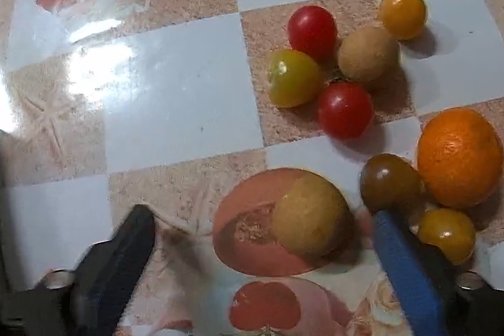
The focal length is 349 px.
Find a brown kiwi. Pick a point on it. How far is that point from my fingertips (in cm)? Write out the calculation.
Where the fingertips would meet: pixel (262, 207), depth ≈ 13.1 cm
Brown kiwi: pixel (310, 214), depth ≈ 10.8 cm
Ahead = object depth − fingertip depth = 10.8 − 13.1 = -2.3 cm
Right of the fingertips ≈ 1.5 cm
Down from the fingertips ≈ -0.3 cm
Total distance = √(ahead² + right² + down²) = √((-2.3)² + 1.5² + (-0.3)²) = 2.8 cm
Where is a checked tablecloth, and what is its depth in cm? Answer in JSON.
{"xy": [170, 70], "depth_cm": 14.8}
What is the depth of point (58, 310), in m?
0.056
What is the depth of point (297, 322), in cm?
11.6
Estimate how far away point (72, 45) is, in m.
0.154
